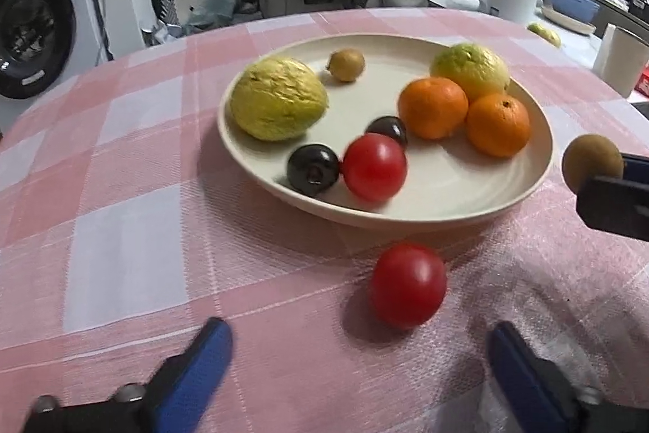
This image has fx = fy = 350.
**To make the brownish fruit located at (590, 156) bump the wrinkled yellow fruit located at (279, 98) by a sideways shove, should the shove go leftward or rightward, as the camera sees it?**
Leftward

**Working rightmost-first in the camera view, which should be grasped before the other, the red tomato located at (407, 290) or the wrinkled yellow fruit located at (279, 98)?**
The red tomato

**If a tool sweeps the red tomato located at (407, 290) leftward in the camera image, does the red tomato located at (407, 290) get closer to the brownish fruit located at (590, 156)?**
No

